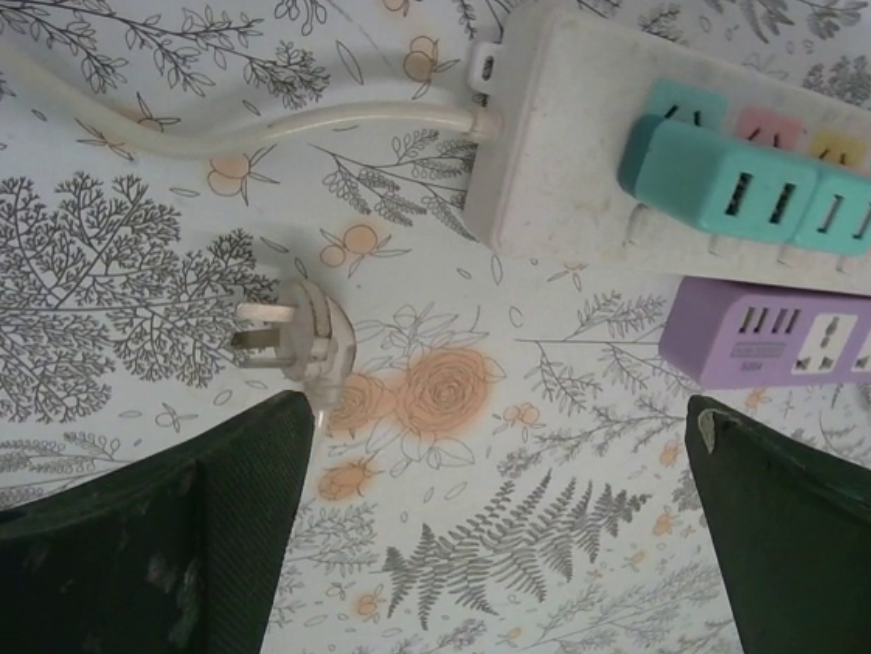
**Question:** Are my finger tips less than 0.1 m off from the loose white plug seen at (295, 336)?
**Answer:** yes

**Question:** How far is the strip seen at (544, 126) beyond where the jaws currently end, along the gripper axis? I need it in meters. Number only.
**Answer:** 0.087

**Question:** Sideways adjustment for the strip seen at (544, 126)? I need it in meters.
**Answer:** 0.014 to the right

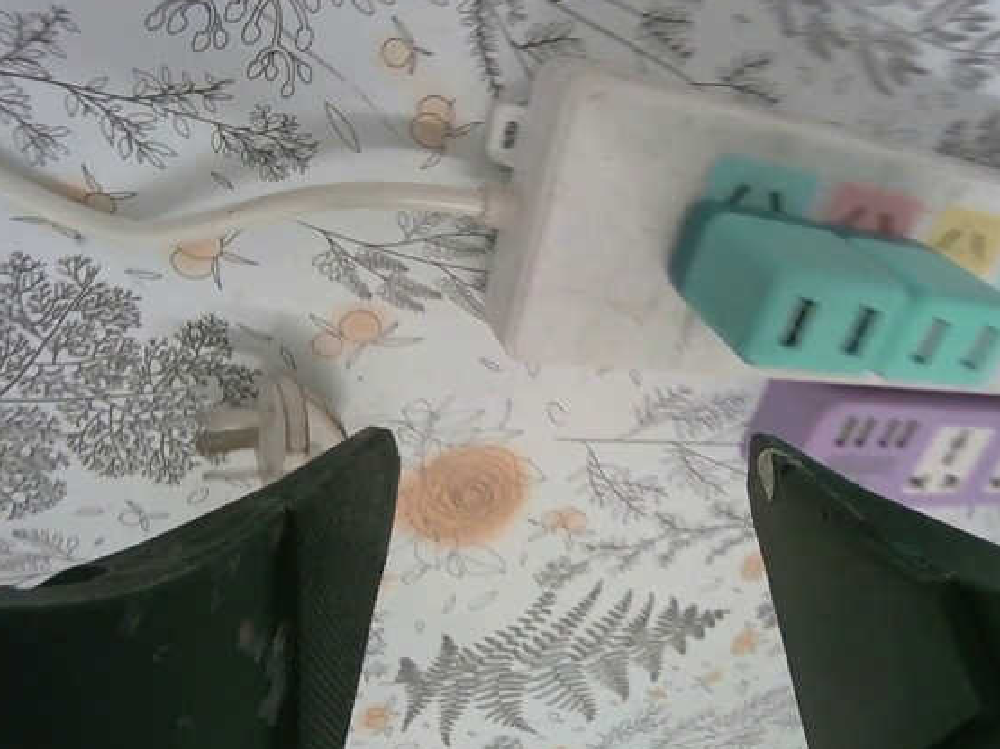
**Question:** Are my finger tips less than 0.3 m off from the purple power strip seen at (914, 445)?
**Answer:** yes

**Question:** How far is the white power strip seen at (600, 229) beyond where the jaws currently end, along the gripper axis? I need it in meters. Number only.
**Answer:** 0.060

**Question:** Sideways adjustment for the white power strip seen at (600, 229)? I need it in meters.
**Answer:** 0.007 to the right

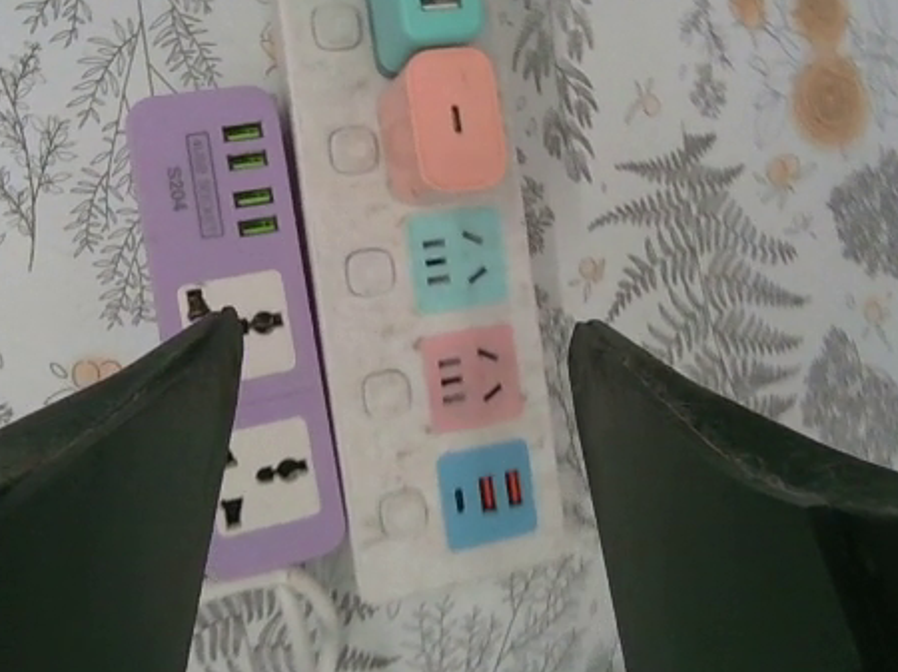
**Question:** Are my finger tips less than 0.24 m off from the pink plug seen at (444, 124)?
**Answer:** yes

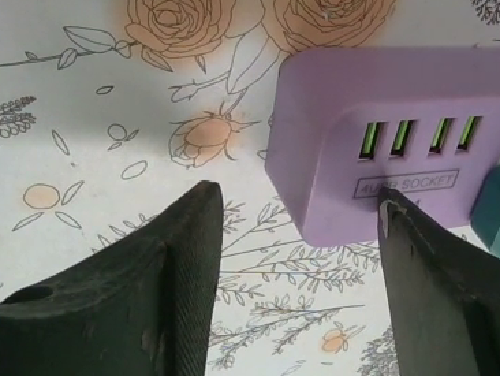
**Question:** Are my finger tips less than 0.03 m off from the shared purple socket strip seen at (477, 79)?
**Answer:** no

